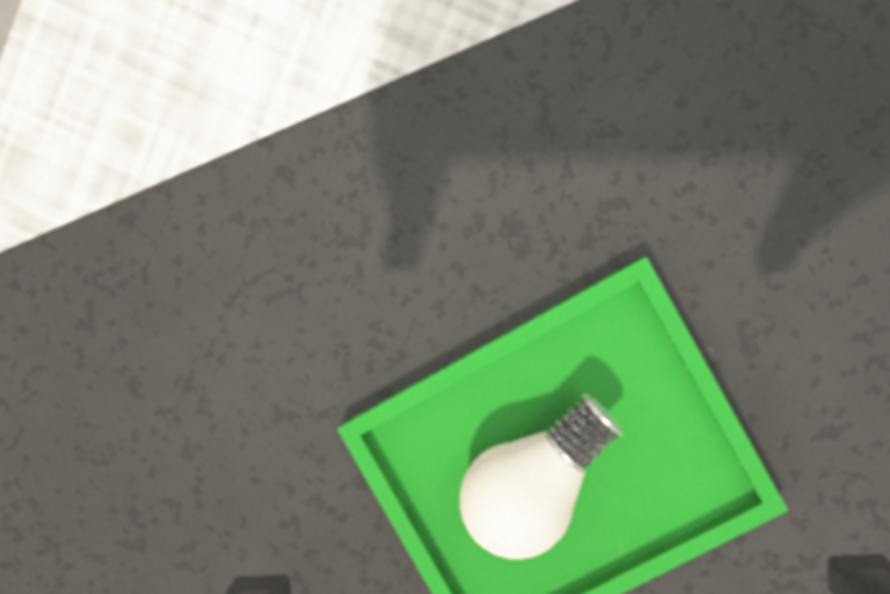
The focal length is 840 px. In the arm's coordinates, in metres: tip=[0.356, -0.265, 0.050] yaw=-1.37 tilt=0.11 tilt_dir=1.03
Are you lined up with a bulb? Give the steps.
Bulb: pixel (535, 483)
Going straight down, the gripper lands at: (556, 456)
Gap right in the image ≈ -0.006 m
Gap up in the image ≈ -0.007 m
Image right, in the arm's axes = (cos(yaw), sin(yaw)) = (cos(-1.37), sin(-1.37)) = (0.199, -0.980)
Image up, in the arm's axes = (-sin(yaw), cos(yaw)) = (0.980, 0.199)
Move = gap right · image right + gap up · image up = -0.006 · (0.199, -0.980) + (-0.007) · (0.980, 0.199) = (-0.008, 0.004) m
Goal = tip + move = (0.356, -0.265) + (-0.008, 0.004) = (0.348, -0.261) m
Distance to move = √((-0.008)² + 0.004²) = 0.009 m
Lined up (within 0.02 m)? 0.009 < 0.02, so yes
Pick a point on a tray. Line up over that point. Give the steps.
Tray: pixel (627, 496)
Going straight down, the gripper lands at: (556, 456)
Gap right in the image ≈ 0.021 m
Gap up in the image ≈ -0.021 m
Image right, in the arm's axes = (cos(yaw), sin(yaw)) = (cos(-1.37), sin(-1.37)) = (0.199, -0.980)
Image up, in the arm's axes = (-sin(yaw), cos(yaw)) = (0.980, 0.199)
Move = gap right · image right + gap up · image up = 0.021 · (0.199, -0.980) + (-0.021) · (0.980, 0.199) = (-0.016, -0.025) m
Goal = tip + move = (0.356, -0.265) + (-0.016, -0.025) = (0.340, -0.290) m
Distance to move = √((-0.016)² + (-0.025)²) = 0.030 m
Lined up before moving (within 0.02 m)? 0.030 ≥ 0.02, so no
